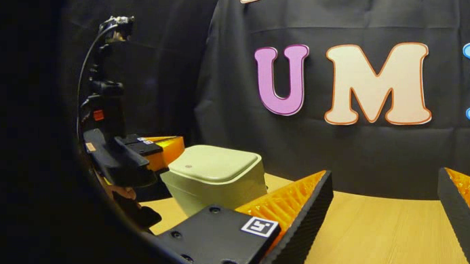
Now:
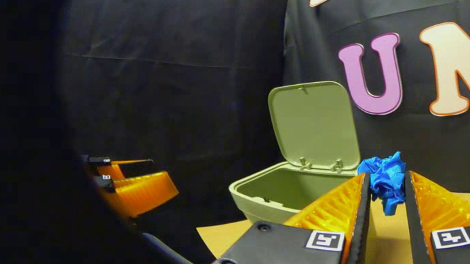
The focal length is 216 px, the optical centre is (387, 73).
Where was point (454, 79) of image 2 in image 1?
[348, 94]
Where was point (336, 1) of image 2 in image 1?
[264, 2]
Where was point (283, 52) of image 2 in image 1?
[206, 41]
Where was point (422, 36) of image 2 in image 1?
[328, 53]
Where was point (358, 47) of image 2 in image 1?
[272, 51]
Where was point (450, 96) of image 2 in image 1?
[343, 109]
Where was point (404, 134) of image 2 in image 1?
[301, 135]
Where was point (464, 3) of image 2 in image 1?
[372, 30]
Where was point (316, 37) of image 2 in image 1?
[238, 32]
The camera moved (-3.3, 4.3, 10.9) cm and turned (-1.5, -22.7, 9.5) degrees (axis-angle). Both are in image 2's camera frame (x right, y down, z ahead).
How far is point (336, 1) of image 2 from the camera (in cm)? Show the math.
Match in image 1: (264, 2)
Lens distortion: too large to triangulate
Depth by eye ≈ 91.3 cm
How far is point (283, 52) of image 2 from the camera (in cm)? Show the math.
Match in image 1: (206, 41)
Lens distortion: too large to triangulate
Depth by eye ≈ 107.0 cm
